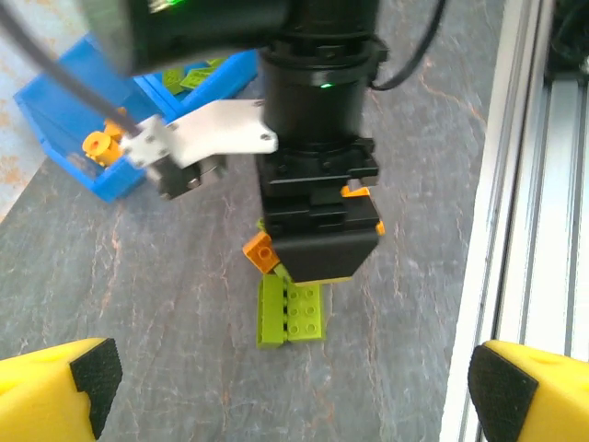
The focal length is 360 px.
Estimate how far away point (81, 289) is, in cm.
46.8
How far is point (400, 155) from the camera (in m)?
0.402
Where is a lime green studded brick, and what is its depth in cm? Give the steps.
Location: (306, 326)
Endpoints: (287, 312), (322, 311)
Size in the image = √((322 − 287)² + (312 − 311)²) = 35 px
Physical size ≈ 3.3 cm
Distance from the camera = focal length × physical size ÷ size in the image = 360 × 3.3 ÷ 35 = 33.9 cm
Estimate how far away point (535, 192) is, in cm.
33.7
